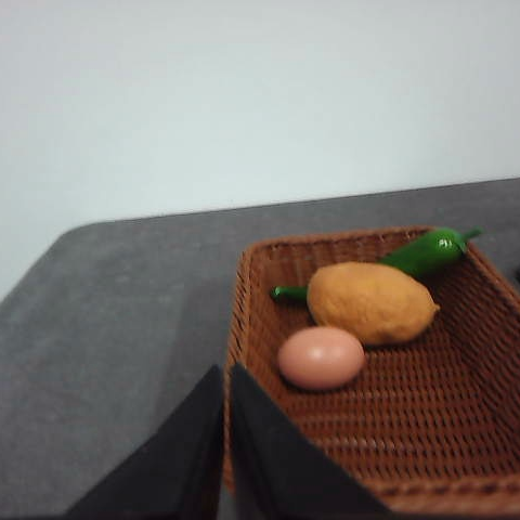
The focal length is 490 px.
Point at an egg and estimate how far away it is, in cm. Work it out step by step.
Location: (321, 358)
Opposite edges: (279, 364), (363, 352)
Size in pixels = √((363 - 279)² + (364 - 352)²) = 85 px
Physical size ≈ 5.8 cm
Distance from the camera = focal length · physical size / size in pixels = 490 · 5.8 / 85 = 33.4 cm
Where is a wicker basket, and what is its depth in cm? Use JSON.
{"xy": [449, 425], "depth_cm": 30.6}
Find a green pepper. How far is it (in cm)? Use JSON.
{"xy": [441, 246], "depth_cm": 39.5}
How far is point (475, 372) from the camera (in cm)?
34.1
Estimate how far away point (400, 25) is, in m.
0.63
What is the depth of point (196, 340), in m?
0.44
